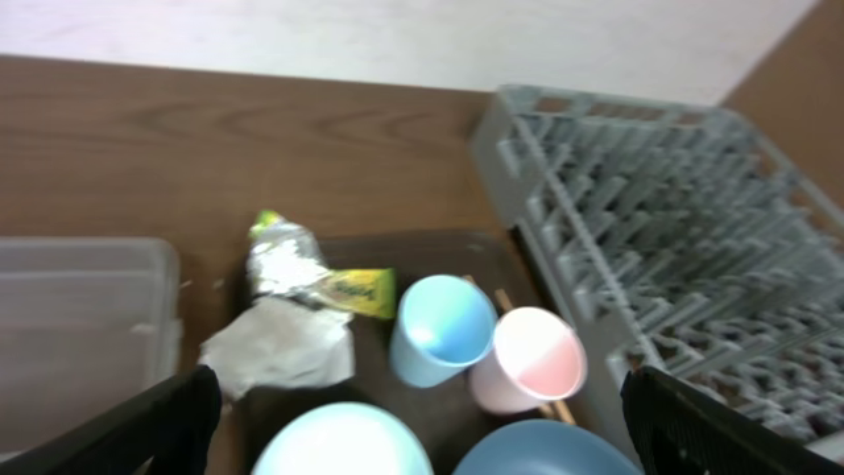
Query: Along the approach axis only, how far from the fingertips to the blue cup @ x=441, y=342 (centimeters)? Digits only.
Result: 24.2
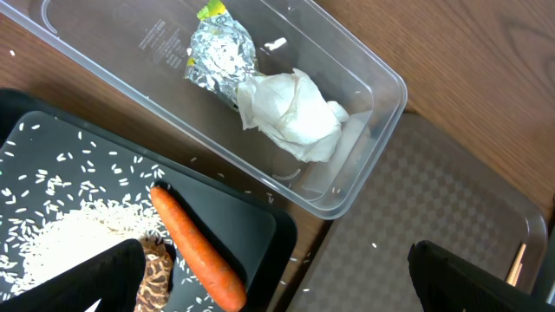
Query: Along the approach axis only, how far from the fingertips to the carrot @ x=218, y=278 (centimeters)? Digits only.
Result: 10.7
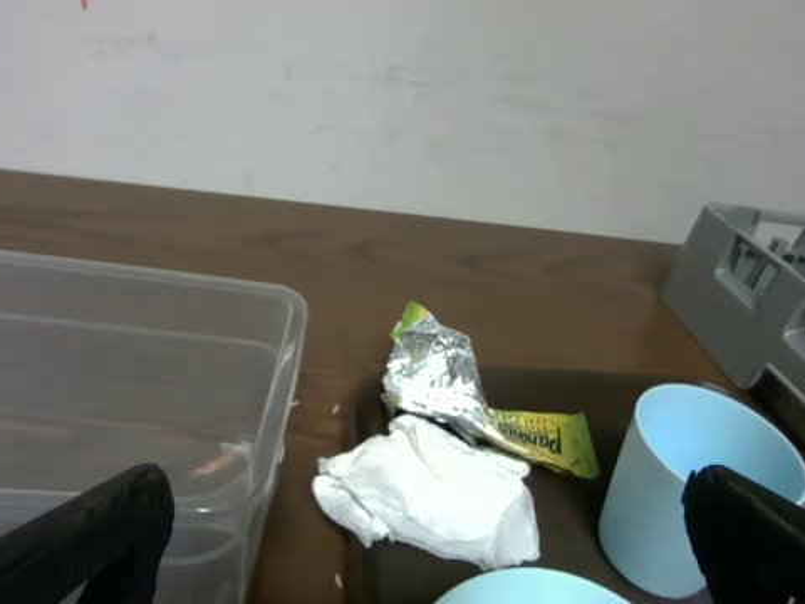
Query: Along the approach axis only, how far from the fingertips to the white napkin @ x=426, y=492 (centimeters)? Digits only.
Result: 13.3
